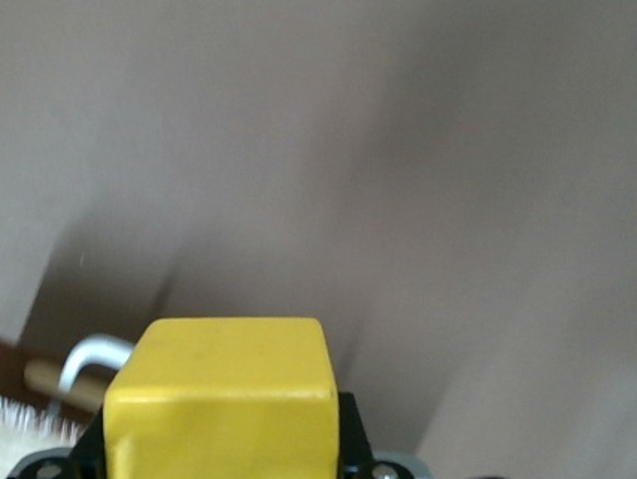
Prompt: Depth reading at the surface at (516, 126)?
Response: 493 mm

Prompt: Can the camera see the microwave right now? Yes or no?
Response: no

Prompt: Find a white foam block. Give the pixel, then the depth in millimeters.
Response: white foam block not visible

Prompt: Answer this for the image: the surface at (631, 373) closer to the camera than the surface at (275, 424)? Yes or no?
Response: no

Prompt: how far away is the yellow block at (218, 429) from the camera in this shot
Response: 117 mm

